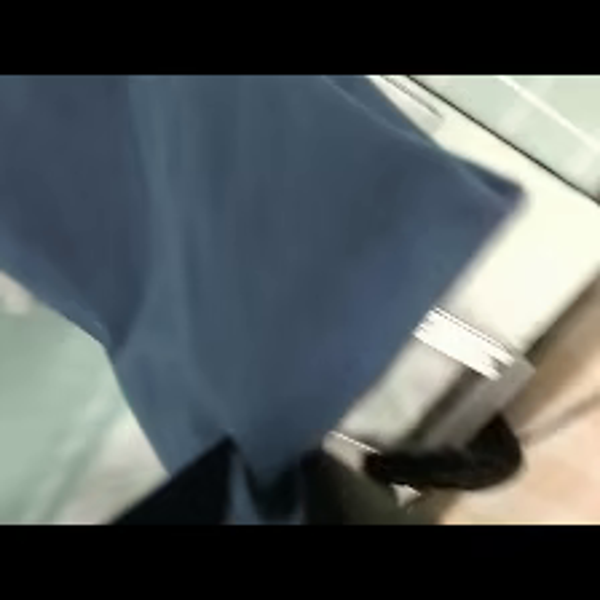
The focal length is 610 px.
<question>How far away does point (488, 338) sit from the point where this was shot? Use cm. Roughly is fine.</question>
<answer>approx. 43 centimetres</answer>
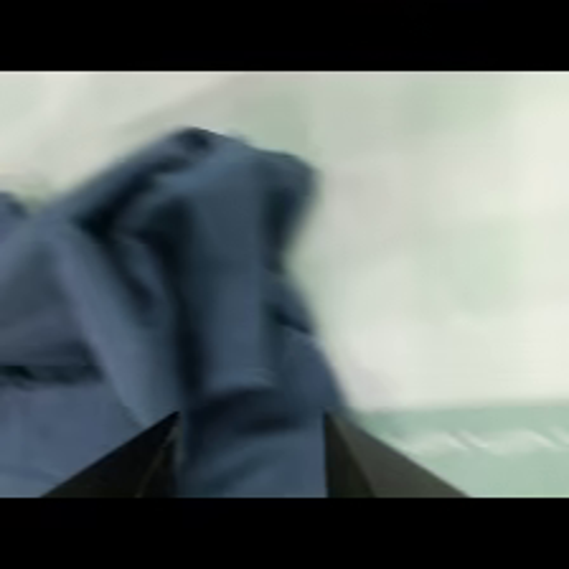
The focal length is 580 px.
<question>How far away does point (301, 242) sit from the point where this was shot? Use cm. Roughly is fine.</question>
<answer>approx. 27 centimetres</answer>
